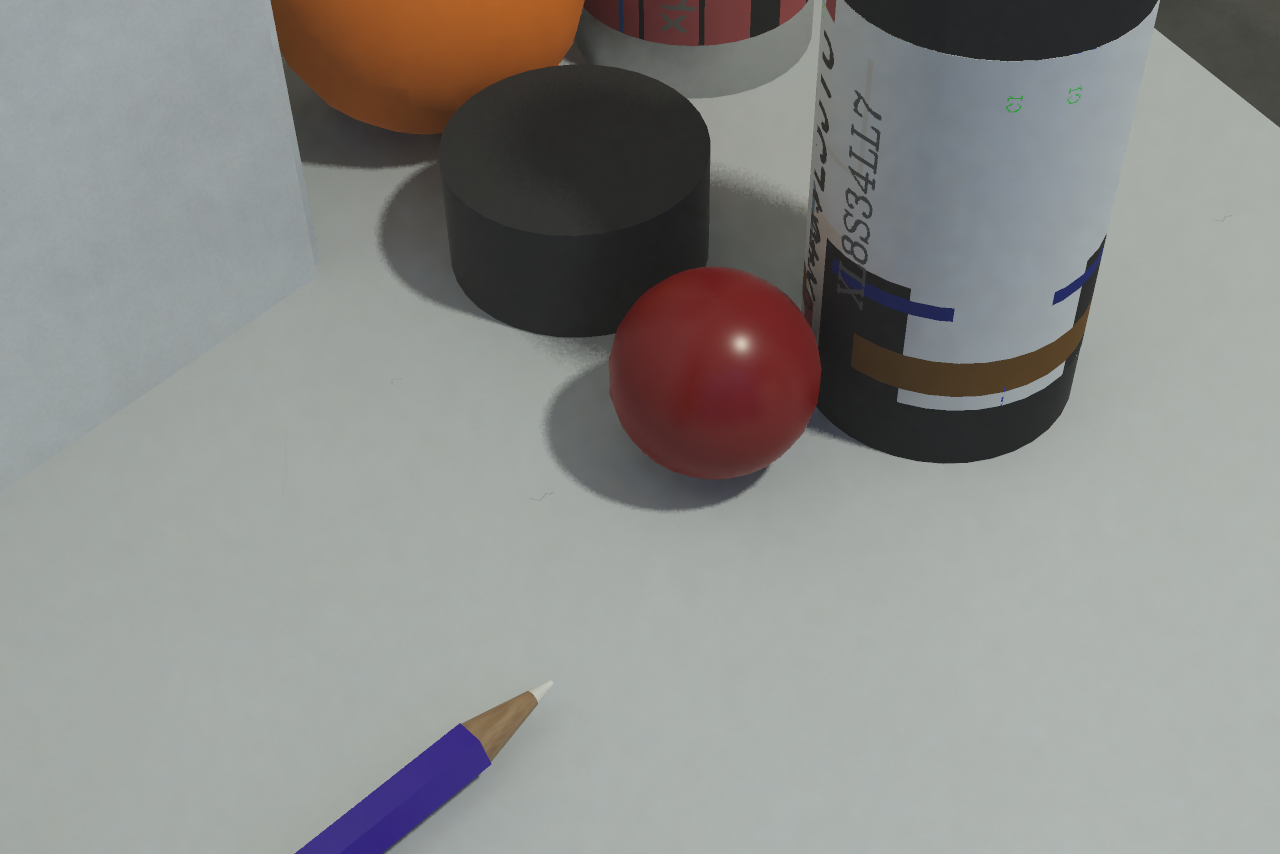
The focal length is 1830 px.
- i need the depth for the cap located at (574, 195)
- 36.6 centimeters.
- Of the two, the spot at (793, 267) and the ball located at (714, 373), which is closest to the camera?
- The ball located at (714, 373).
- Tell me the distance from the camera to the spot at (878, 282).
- 32.7 centimeters.
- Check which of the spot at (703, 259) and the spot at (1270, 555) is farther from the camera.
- The spot at (703, 259).
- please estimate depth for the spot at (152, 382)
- 37.0 centimeters.
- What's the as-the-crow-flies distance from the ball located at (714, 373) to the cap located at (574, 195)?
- 6.2 centimeters.
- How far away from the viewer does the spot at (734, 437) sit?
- 32.8 centimeters.
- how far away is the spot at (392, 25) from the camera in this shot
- 38.0 centimeters.
